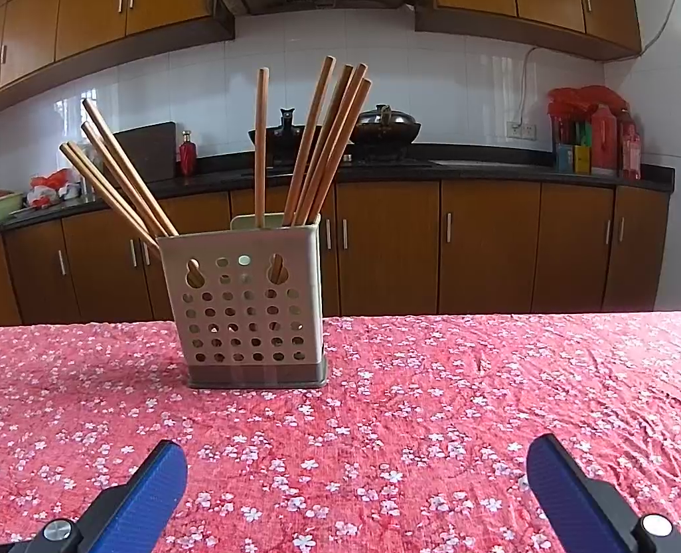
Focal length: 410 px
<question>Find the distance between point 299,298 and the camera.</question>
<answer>approx. 329 millimeters</answer>
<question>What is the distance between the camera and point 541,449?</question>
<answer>approx. 91 millimeters</answer>
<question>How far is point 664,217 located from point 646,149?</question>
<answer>approx. 391 millimeters</answer>
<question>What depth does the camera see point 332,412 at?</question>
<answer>approx. 317 millimeters</answer>
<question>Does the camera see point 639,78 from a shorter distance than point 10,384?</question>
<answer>nope</answer>
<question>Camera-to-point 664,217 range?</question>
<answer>approx. 1478 millimeters</answer>
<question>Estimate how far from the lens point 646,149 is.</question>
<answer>approx. 1587 millimeters</answer>
